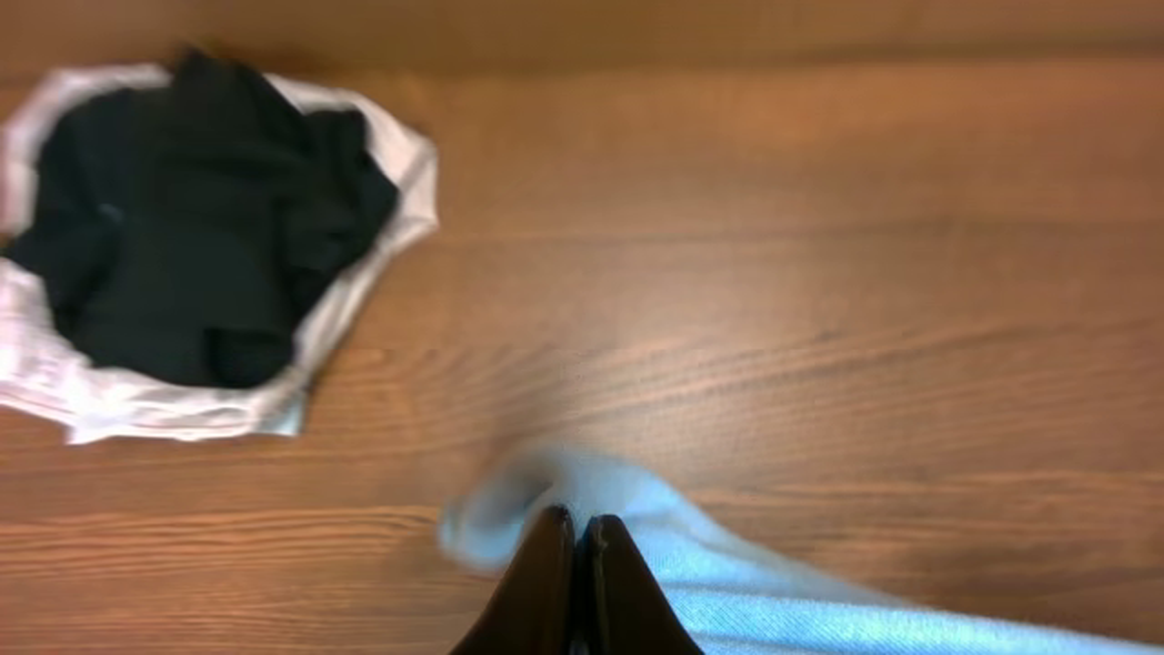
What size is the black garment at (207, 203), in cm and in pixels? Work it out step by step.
Actual size ≈ 19.8 cm
Edges: (141, 371), (259, 75)
Size in pixels = √((259 - 141)² + (371 - 75)²) = 319 px
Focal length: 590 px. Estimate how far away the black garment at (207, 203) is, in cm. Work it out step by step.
Depth = focal length × actual size / size in pixels = 590 × 19.8 / 319 = 36.6 cm
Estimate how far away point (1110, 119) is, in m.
0.53
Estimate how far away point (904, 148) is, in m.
0.52
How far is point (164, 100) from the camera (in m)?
0.36
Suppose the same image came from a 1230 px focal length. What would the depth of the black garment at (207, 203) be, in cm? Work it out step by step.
Depth = focal length × actual size / size in pixels = 1230 × 19.8 / 319 = 76.3 cm
